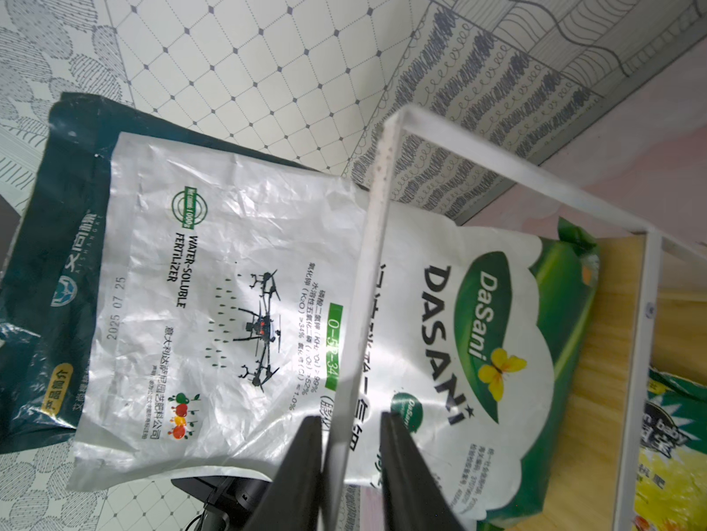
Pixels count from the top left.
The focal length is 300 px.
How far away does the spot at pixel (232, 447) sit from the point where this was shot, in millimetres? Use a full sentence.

The distance from the camera to the spot at pixel (232, 447) is 178 millimetres.

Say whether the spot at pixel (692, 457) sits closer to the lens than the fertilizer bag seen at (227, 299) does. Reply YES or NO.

NO

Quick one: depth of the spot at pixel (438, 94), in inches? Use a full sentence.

Seen from the camera, the spot at pixel (438, 94) lies at a depth of 17.0 inches.

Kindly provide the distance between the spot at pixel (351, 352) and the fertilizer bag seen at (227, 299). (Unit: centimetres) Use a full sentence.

Measured point to point, the spot at pixel (351, 352) and the fertilizer bag seen at (227, 299) are 11.0 centimetres apart.

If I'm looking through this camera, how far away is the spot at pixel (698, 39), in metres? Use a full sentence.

From the lens, the spot at pixel (698, 39) is about 0.309 metres away.

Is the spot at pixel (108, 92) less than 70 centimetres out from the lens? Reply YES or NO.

YES

